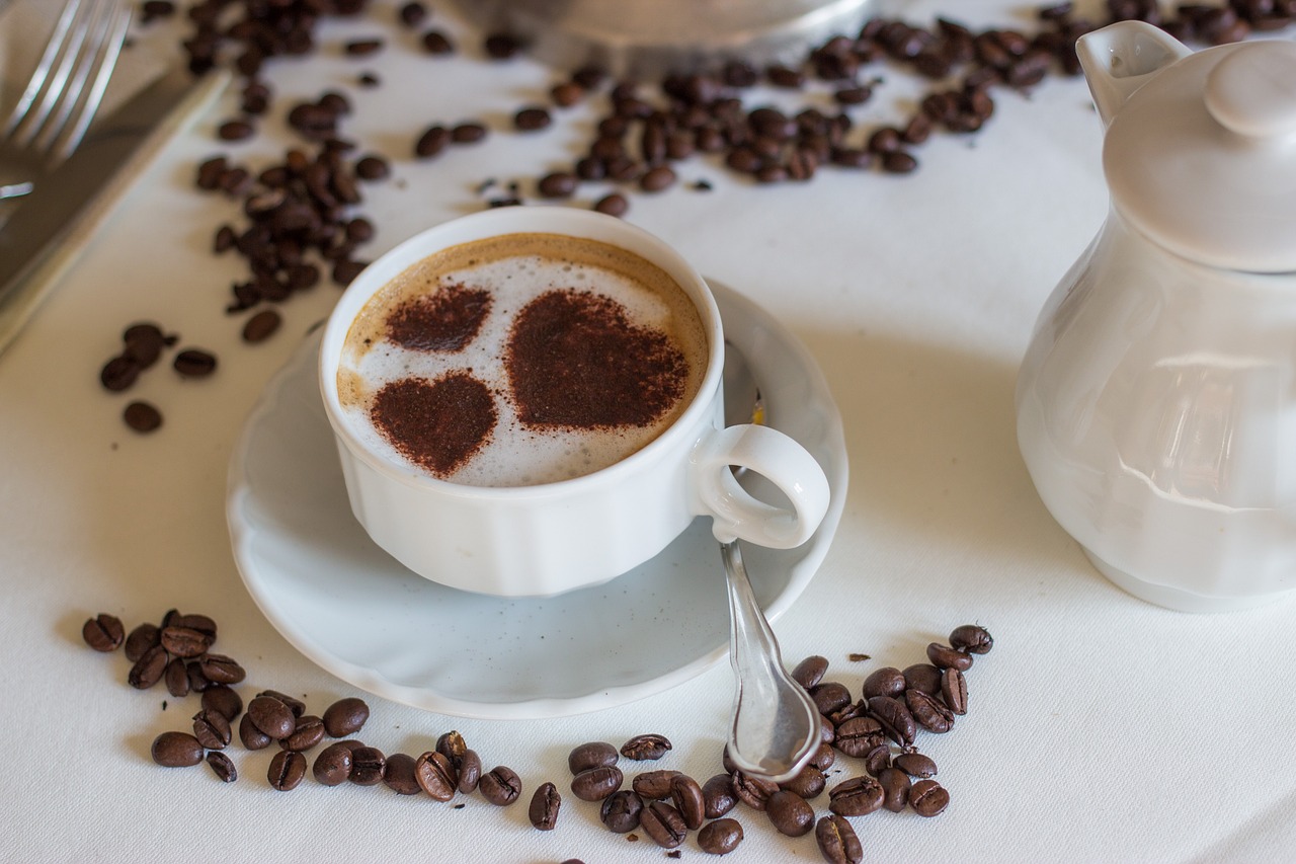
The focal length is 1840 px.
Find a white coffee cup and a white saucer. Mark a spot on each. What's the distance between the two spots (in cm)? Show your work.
White coffee cup: at (583, 503), depth ≈ 41.7 cm
White saucer: at (491, 631), depth ≈ 44.6 cm
Gap across the image ≈ 4.0 cm
Depth gap = 44.6 - 41.7 = 2.9 cm
Straight-line distance = √(gap across the image² + depth gap²) = √(4.0² + 2.9²) = 4.9 cm
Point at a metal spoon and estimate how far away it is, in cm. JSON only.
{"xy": [752, 638], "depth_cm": 43.0}
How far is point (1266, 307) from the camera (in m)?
0.383
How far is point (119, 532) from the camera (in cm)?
49.2
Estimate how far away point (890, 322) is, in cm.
53.5
